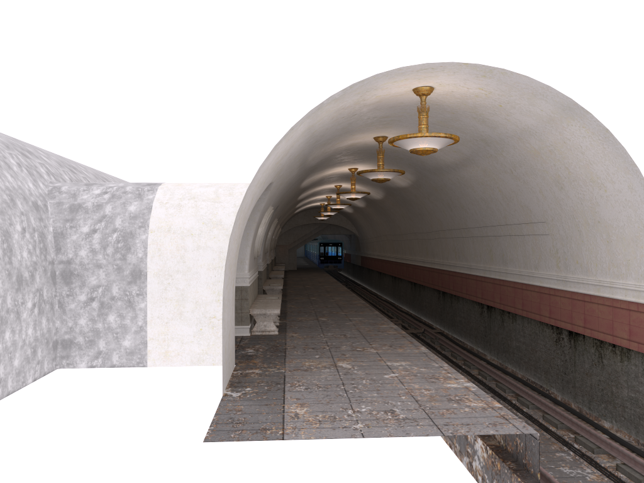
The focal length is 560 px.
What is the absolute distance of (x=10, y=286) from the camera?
6.76 metres

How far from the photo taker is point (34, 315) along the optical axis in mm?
7364

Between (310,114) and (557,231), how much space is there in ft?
17.3

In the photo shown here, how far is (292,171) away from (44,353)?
560 cm

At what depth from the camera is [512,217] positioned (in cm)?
1134

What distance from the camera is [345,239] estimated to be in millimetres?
44898

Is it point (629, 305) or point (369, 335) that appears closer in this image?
point (629, 305)

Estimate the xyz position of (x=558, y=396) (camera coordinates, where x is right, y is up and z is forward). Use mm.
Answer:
(4256, -2794, 10050)

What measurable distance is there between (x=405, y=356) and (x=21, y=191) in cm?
616

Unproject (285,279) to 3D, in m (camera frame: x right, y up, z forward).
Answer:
(-1.80, -1.90, 27.82)

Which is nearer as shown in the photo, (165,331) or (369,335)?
(165,331)

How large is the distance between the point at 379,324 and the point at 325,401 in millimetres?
6160

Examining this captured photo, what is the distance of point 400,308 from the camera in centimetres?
2397

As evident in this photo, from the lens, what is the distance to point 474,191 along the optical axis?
12546mm

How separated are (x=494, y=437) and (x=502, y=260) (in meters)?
6.61

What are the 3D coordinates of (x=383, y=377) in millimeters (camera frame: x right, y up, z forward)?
(835, -1827, 7517)

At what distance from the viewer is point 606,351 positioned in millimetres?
8635

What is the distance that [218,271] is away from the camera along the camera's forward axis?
27.1 feet

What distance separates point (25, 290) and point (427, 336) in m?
11.8

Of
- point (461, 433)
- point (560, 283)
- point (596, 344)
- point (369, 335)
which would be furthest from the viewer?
point (369, 335)

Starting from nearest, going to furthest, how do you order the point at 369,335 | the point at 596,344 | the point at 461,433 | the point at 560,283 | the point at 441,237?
the point at 461,433 < the point at 596,344 < the point at 560,283 < the point at 369,335 < the point at 441,237

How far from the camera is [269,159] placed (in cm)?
705

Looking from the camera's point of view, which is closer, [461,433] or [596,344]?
[461,433]
